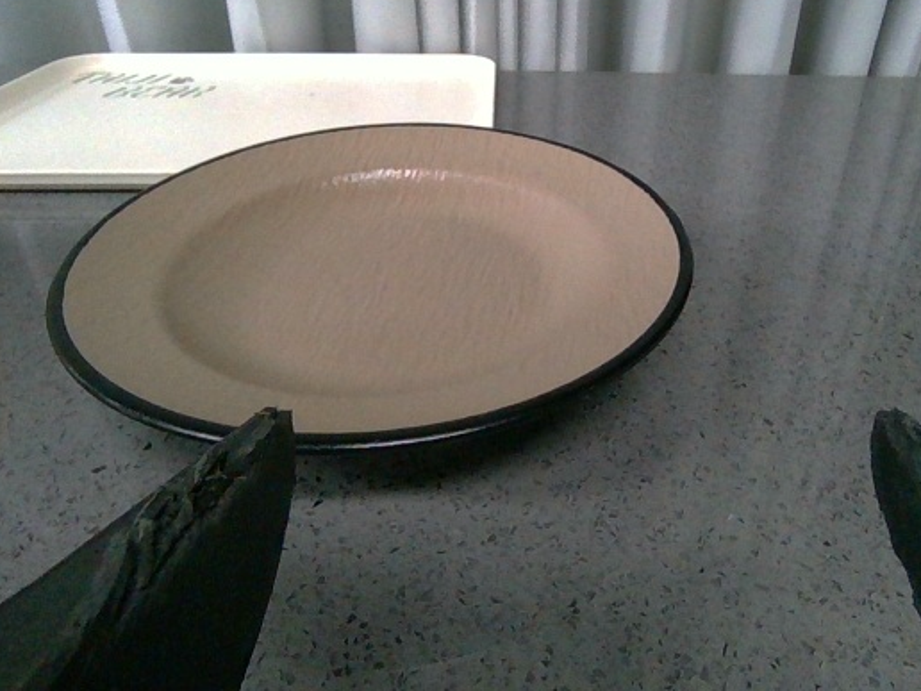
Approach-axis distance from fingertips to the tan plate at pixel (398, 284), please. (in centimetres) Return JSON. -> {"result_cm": 17.6}
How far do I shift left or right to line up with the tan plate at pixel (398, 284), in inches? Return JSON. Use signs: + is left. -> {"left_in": 2.1}
